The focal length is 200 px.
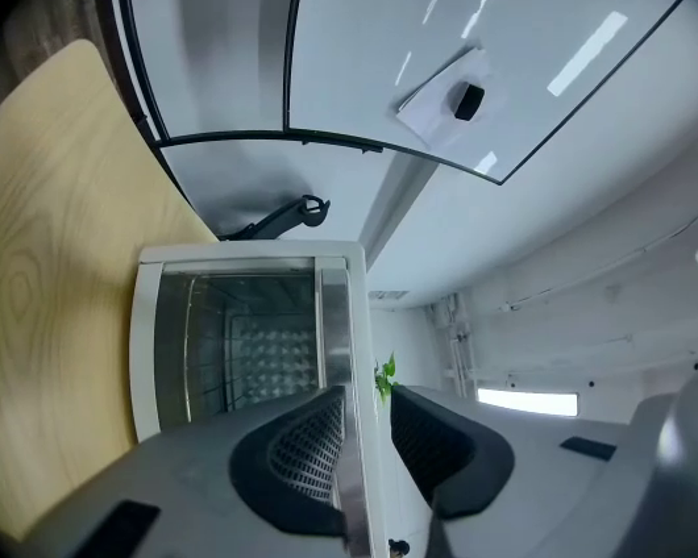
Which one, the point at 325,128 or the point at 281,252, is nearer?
the point at 281,252

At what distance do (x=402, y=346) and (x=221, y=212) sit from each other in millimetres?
3056

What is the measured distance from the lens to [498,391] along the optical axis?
1.582 m

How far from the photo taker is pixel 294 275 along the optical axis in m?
0.207

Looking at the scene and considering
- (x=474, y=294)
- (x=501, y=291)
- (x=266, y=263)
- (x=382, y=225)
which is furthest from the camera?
(x=474, y=294)

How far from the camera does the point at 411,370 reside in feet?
9.887

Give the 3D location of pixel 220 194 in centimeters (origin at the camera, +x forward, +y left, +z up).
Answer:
(107.7, 79.0, 52.3)

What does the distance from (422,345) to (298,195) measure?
10.085 ft

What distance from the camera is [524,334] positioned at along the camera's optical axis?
5.689 feet

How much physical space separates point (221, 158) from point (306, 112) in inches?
26.01

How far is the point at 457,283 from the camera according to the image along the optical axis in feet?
7.805

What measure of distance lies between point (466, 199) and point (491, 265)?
4.147 ft

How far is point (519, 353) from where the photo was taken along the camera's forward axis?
69.50 inches

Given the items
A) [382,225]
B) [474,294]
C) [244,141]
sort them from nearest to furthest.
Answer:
[244,141], [382,225], [474,294]

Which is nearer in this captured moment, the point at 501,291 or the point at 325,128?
the point at 325,128

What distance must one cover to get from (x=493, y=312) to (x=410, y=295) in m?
1.138

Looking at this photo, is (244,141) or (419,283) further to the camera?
(419,283)

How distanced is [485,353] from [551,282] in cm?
137.0

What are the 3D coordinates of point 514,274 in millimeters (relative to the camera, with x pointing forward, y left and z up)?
(1818, -1859, 73)

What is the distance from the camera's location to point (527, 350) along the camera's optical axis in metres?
1.670

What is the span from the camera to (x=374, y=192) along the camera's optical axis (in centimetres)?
116.9

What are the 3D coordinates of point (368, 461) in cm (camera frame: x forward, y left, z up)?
(13.9, -1.4, -16.5)

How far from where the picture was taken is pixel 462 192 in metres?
0.959
